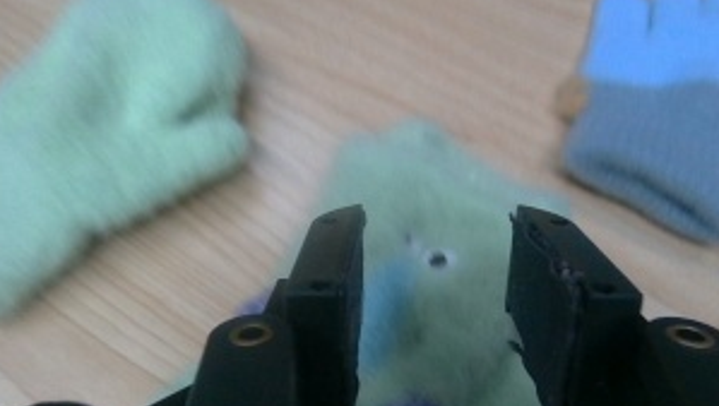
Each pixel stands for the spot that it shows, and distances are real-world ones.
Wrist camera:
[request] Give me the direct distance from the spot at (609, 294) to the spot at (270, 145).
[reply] roughly 5.1 inches
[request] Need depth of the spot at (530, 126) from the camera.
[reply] roughly 7.1 inches
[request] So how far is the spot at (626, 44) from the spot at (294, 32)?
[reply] roughly 4.9 inches
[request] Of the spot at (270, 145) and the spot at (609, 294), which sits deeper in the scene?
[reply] the spot at (270, 145)
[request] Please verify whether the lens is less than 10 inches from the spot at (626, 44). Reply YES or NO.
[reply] YES
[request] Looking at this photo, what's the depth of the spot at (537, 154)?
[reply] roughly 6.9 inches
